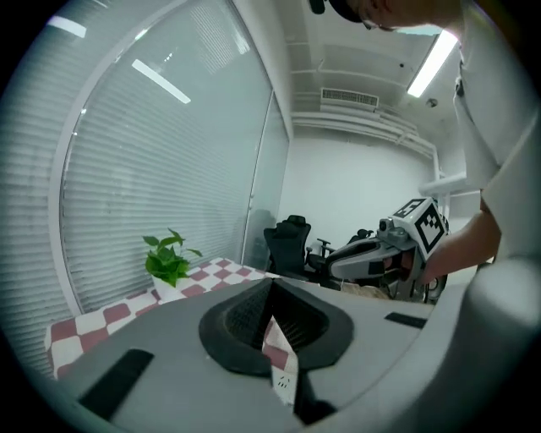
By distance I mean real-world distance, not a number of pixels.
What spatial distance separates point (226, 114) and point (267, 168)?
2.610ft

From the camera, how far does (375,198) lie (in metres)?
1.87

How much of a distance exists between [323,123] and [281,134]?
2.968ft

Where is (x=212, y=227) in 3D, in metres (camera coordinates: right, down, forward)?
(-0.350, 0.073, 0.719)

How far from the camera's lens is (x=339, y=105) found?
1492mm

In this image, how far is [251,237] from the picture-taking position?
1271mm

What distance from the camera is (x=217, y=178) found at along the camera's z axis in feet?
2.25

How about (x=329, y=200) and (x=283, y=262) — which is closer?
(x=283, y=262)

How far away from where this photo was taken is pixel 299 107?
75.22 inches

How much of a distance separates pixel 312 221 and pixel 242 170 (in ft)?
5.26

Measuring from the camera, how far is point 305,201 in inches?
84.85

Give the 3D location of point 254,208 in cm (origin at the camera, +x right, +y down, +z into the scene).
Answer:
(-15.8, -7.2, 122.9)

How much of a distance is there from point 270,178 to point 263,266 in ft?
4.30

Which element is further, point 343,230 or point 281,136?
point 343,230

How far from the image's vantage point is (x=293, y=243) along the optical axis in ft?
5.04

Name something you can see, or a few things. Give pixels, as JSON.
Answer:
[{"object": "strip", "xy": [283, 385]}]

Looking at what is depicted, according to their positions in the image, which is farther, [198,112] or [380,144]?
[380,144]

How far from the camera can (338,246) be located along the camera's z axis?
2.02 m
